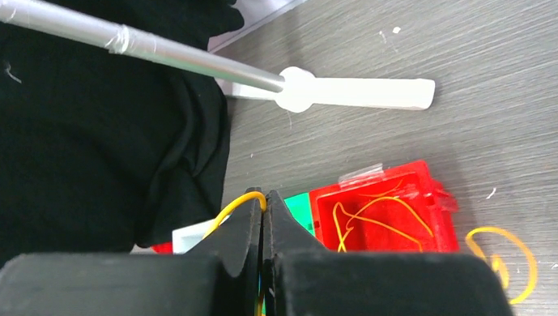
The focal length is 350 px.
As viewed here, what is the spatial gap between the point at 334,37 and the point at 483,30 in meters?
0.177

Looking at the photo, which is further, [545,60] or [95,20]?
[545,60]

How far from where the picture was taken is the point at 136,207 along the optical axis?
54.6 centimetres

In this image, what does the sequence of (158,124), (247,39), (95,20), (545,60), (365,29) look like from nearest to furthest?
(95,20)
(545,60)
(365,29)
(158,124)
(247,39)

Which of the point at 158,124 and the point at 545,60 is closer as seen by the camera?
the point at 545,60

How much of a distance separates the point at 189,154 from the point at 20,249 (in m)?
0.258

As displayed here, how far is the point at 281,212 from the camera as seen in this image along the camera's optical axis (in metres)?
0.111

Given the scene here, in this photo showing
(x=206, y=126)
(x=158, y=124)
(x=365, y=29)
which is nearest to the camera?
(x=365, y=29)

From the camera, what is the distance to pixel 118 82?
1.354ft

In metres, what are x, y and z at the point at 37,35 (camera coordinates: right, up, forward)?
(-0.232, 0.118, 0.325)

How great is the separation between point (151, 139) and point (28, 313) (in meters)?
0.501

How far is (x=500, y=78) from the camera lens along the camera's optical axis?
338mm

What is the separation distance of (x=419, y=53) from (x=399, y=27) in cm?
4.3

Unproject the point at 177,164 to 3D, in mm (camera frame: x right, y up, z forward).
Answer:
(-165, -11, 566)

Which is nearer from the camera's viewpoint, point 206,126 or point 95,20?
point 95,20

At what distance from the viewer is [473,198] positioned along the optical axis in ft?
1.105

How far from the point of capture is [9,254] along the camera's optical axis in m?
0.354

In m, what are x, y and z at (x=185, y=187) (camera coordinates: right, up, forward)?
(-0.152, -0.048, 0.561)

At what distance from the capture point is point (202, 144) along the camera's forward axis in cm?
55.3

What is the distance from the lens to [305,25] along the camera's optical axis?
0.505 m

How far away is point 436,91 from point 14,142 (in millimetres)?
439

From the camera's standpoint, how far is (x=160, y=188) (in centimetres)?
57.2

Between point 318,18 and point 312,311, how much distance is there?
1.666ft
